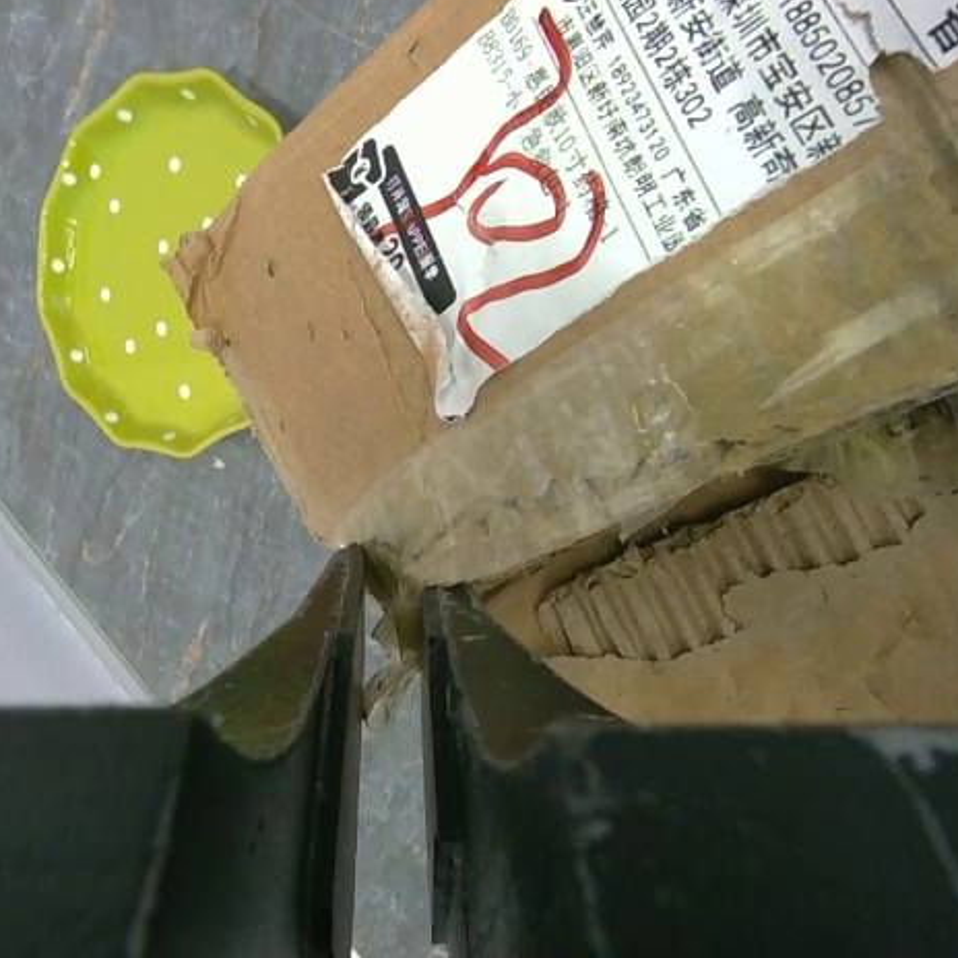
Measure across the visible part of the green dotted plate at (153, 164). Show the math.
Actual span ≈ 19.3 cm
Edge pixels: (129, 447), (171, 75)
Span in pixels = √((171 - 129)² + (447 - 75)²) = 374 px
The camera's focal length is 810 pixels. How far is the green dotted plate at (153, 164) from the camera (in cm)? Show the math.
Distance = focal length × actual span / span in pixels = 810 × 19.3 / 374 = 41.8 cm
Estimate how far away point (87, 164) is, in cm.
44.6
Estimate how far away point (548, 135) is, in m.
0.141
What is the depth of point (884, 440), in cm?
13.4
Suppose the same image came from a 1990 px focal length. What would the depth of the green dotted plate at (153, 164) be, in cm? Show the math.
Distance = focal length × actual span / span in pixels = 1990 × 19.3 / 374 = 102.7 cm
